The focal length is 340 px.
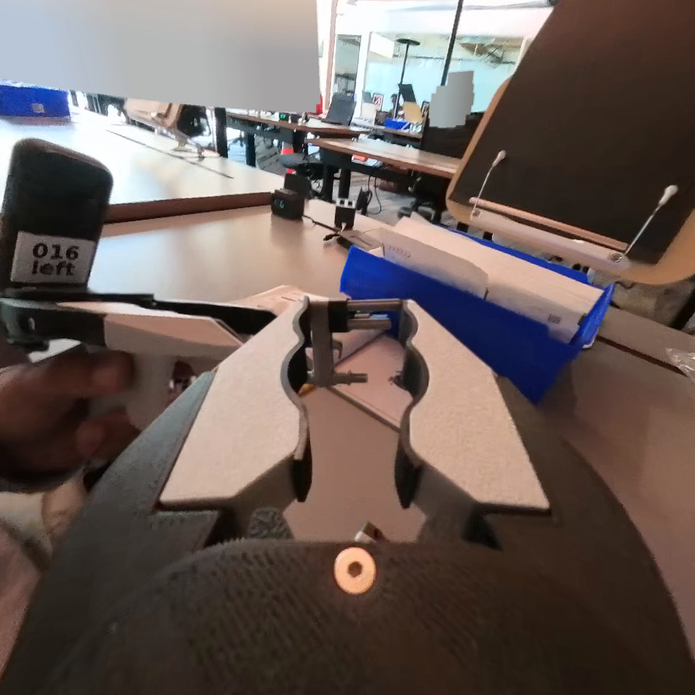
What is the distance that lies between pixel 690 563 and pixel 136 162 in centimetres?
131.4

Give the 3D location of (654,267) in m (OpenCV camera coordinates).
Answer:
(0.359, -0.095, 0.390)

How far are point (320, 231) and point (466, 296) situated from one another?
50.7cm

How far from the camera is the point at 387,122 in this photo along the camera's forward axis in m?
4.462

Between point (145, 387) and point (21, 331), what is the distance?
0.059m

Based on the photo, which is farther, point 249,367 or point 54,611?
point 249,367

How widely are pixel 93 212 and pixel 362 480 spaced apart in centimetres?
26.5

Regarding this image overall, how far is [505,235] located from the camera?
477mm

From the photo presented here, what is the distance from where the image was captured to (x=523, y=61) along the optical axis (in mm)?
484

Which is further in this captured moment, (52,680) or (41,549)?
(41,549)

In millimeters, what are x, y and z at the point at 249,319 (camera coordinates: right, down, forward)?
(-56, -16, 196)

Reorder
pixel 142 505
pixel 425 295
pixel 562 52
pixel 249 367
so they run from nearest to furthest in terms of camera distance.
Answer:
pixel 142 505 → pixel 249 367 → pixel 425 295 → pixel 562 52

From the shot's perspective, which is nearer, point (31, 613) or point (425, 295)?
point (31, 613)

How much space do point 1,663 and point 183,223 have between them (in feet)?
2.290

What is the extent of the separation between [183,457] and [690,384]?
24.65 inches

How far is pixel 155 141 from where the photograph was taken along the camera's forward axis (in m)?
1.327

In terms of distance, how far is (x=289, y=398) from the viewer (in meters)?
0.086

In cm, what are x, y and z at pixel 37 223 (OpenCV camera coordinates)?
(-17.4, -7.1, 19.6)

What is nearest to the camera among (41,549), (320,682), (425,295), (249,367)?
(320,682)

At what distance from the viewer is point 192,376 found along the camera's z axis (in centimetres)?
21.7

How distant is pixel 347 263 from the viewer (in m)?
0.450

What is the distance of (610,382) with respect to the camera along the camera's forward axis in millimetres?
435

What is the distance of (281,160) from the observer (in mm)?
3029
